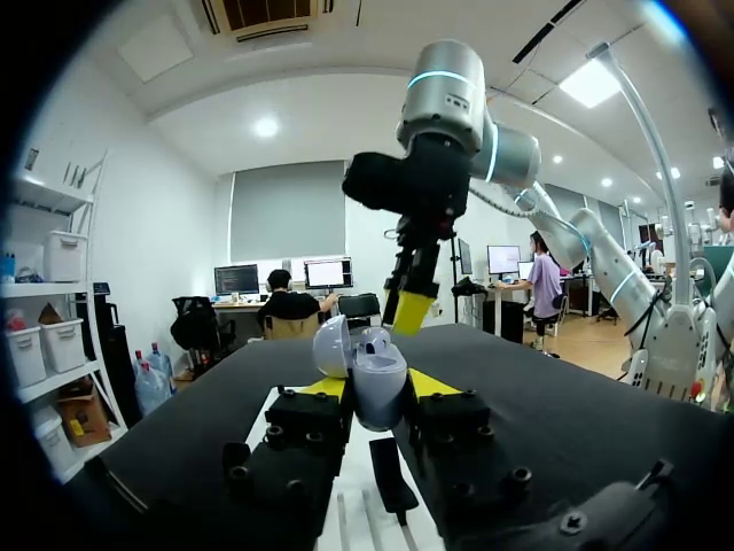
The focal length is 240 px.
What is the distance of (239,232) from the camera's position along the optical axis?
2.660 meters

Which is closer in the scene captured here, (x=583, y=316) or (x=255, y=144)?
(x=255, y=144)

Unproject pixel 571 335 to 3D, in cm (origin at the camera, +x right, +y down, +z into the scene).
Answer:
(234.3, 67.4, 217.7)

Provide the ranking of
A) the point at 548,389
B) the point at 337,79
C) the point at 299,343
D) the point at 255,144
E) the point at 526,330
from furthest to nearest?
1. the point at 526,330
2. the point at 255,144
3. the point at 337,79
4. the point at 299,343
5. the point at 548,389

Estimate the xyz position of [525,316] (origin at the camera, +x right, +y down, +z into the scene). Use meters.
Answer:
(1.456, 0.356, 2.049)

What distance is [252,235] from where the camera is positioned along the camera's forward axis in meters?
2.687

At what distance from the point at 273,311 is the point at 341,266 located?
1152 mm

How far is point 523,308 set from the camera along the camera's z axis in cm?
208.0

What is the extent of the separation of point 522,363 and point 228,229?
3.247 metres

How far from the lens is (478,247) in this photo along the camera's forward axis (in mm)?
2949

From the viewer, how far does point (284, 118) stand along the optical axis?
1758mm

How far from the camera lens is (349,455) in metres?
0.182

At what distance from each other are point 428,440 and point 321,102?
89.62 inches

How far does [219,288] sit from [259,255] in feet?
2.154

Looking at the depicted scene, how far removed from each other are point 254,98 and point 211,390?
2106 mm

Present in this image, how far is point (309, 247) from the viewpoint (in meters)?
2.792

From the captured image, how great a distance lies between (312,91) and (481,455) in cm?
217.3

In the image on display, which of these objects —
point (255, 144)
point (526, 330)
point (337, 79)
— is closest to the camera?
point (337, 79)

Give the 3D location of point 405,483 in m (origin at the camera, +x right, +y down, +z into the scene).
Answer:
(0.020, 0.148, 0.128)

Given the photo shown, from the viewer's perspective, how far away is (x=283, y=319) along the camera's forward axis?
1.552m

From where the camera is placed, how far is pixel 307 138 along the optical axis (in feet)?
7.178

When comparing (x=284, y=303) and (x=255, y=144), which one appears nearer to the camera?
(x=284, y=303)

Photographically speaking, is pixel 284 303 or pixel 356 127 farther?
pixel 356 127
